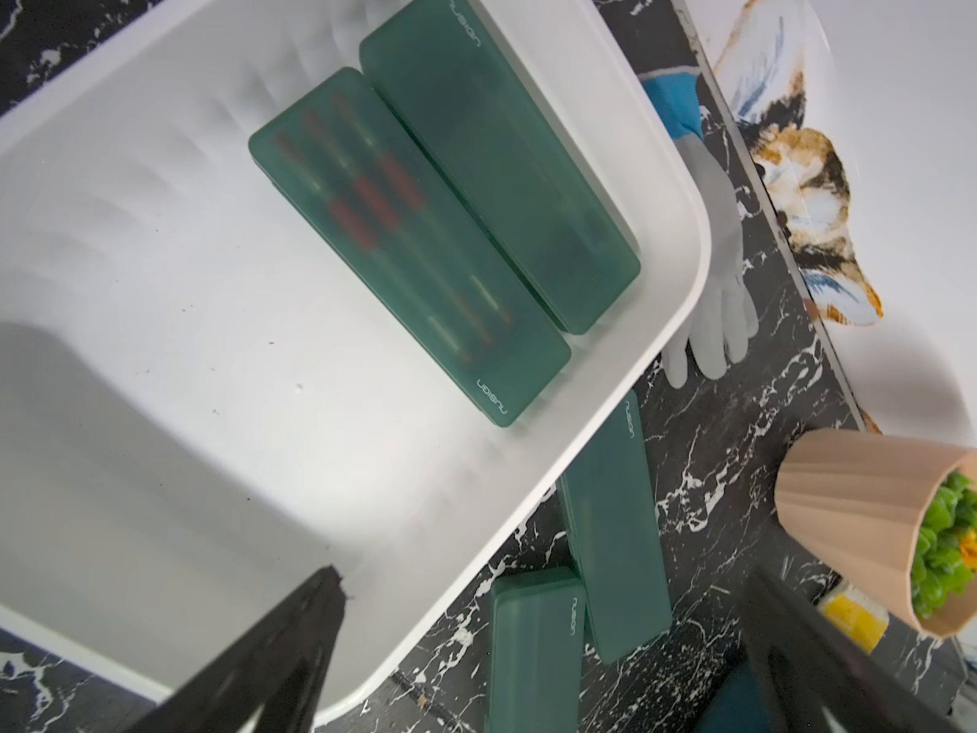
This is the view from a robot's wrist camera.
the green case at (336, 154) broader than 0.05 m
Yep

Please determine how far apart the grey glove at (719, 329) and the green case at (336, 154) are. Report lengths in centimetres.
It's about 28.5 cm.

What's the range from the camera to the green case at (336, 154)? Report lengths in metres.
Somewhere near 0.212 m.

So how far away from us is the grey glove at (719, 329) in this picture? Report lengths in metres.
About 0.329 m from the camera.

